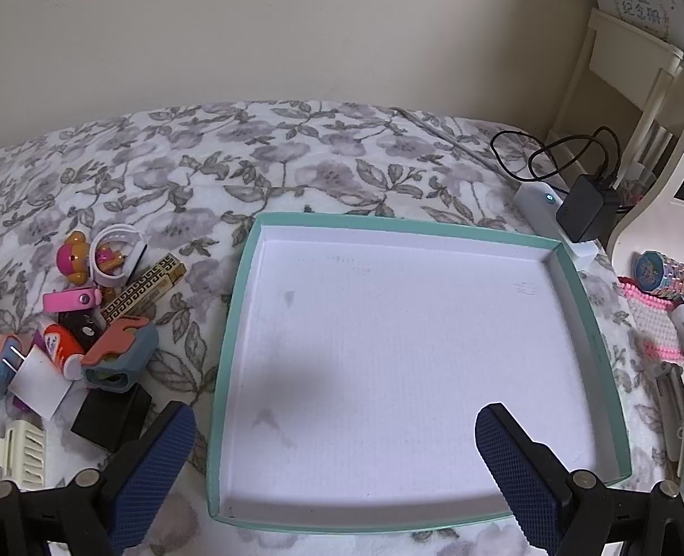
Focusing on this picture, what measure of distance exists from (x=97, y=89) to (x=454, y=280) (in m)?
0.66

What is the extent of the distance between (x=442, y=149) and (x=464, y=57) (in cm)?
20.9

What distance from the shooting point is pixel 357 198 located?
1.125ft

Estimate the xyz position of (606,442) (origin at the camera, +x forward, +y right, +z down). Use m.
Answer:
(0.196, 0.214, 0.126)

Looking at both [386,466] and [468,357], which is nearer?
[386,466]

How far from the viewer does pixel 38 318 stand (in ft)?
0.77

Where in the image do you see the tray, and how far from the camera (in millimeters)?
(585, 312), 256 millimeters

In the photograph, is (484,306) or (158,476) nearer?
(158,476)

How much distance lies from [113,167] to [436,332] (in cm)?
43.1

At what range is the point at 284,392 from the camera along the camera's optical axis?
0.22 m

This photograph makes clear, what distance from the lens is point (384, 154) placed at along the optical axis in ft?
1.33

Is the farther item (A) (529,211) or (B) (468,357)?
(A) (529,211)

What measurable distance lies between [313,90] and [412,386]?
0.48 meters

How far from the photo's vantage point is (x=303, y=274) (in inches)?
11.09

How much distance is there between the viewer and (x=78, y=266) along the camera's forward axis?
9.79 inches

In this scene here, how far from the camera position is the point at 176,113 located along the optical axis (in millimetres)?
463

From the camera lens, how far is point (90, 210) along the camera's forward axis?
1.044 ft

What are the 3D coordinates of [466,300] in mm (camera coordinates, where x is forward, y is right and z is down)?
(279, 104, 18)
